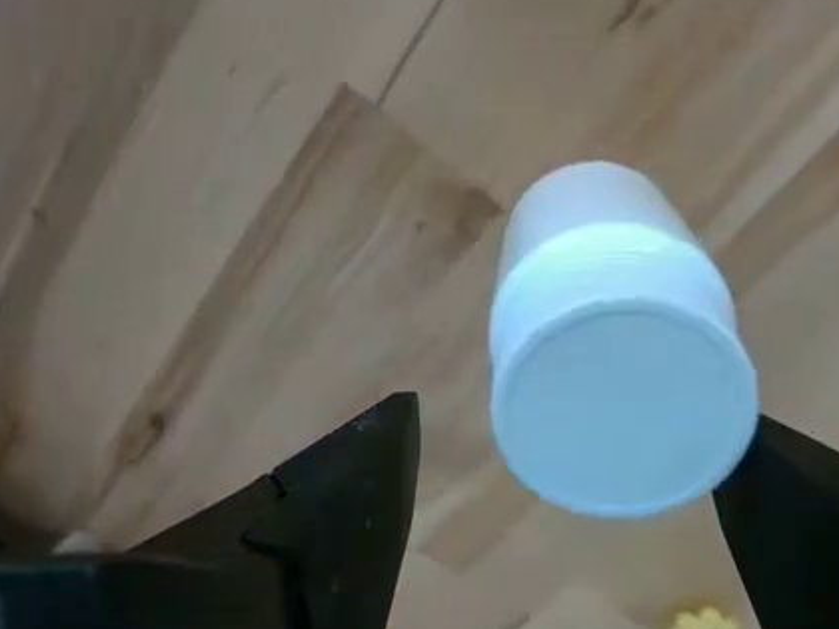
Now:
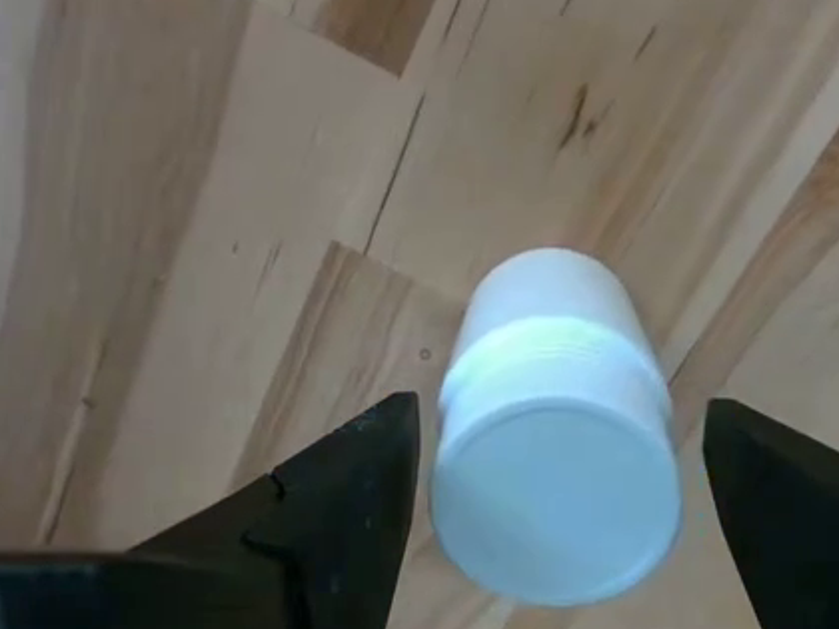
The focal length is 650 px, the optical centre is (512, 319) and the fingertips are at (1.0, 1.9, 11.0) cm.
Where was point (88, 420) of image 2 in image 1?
[35, 234]
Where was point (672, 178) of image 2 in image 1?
[719, 88]
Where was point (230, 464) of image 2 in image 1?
[190, 306]
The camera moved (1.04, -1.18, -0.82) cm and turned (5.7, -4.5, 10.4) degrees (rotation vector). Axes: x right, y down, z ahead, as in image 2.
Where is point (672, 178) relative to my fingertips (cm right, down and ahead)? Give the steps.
Same point in image 1: (719, 88)
Lens distortion: small
Without the rotation = (719, 88) rotated by (-5.7, 4.5, -10.4) degrees = (729, 116)
Shift in y = 116 − 178 = -62 px
Pixels from centre = 116 − 319 = -203 px
Depth = (focal length × move down − pixels from centre × move ahead) / shift = (650 × (-1.18) − (-203) × (-0.82)) / (-62) = (-767 − 166.46) / (-62) = -933.46 / (-62) = 15.1 cm
Right of the camera = (x − centre x) × depth / focal length = (672 − 512) × 15.1 / 650 = 3.7 cm
Down from the camera = (y − centre y) × depth / focal length = (178 − 319) × 15.1 / 650 = -3.3 cm
From the fingertips = (right, down, depth) − fingertips = (3.7, -3.3, 15.1) − (1.0, 1.9, 11.0) = (2.7, -5.2, 4.1) cm
Between the fingers? no
